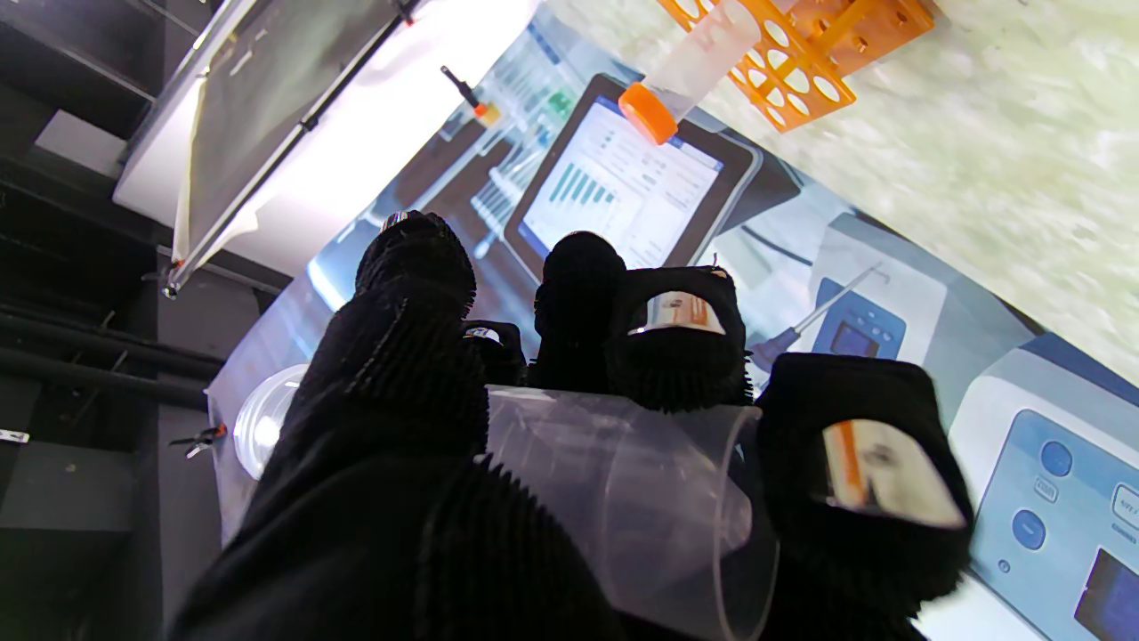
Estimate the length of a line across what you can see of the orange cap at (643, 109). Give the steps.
True size ≈ 3.3 cm
Opposite edges: (625, 91), (671, 136)
Size in the image = √((671 − 625)² + (136 − 91)²) = 64 px
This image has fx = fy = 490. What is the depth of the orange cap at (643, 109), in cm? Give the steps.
Distance = focal length × true size ÷ size in the image = 490 × 3.3 ÷ 64 = 25.3 cm
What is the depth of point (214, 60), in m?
2.203
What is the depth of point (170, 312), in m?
2.713
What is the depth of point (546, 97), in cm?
99.4
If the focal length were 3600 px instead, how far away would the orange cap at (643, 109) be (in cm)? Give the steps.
Distance = focal length × true size ÷ size in the image = 3600 × 3.3 ÷ 64 = 185.6 cm
